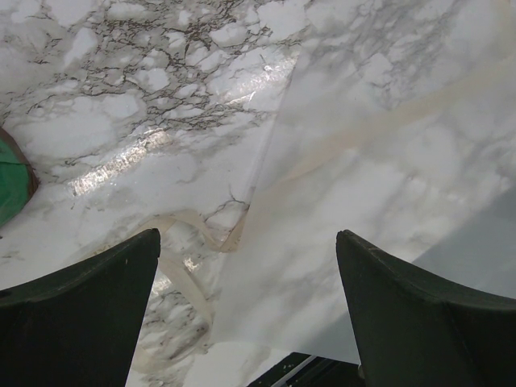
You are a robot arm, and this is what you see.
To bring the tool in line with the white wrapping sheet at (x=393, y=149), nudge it right.
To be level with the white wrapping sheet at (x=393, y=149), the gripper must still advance 23.0 centimetres.
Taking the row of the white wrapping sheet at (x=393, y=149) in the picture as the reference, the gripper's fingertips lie below it.
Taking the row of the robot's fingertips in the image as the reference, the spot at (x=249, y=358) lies below it.
